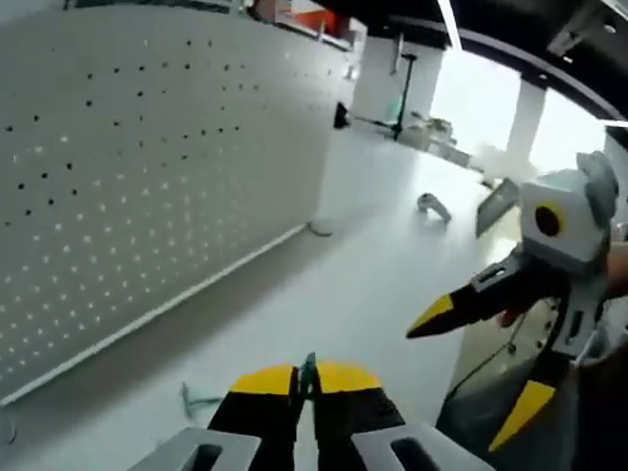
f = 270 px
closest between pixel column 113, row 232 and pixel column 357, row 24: Pixel column 113, row 232
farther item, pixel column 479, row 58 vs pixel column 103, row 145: Pixel column 479, row 58
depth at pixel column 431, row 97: 14.3 ft
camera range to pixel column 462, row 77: 13.0 ft
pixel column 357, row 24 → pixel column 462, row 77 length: 7.4 ft
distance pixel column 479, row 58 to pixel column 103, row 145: 19.6 ft
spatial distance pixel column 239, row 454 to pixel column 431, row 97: 18.4 ft
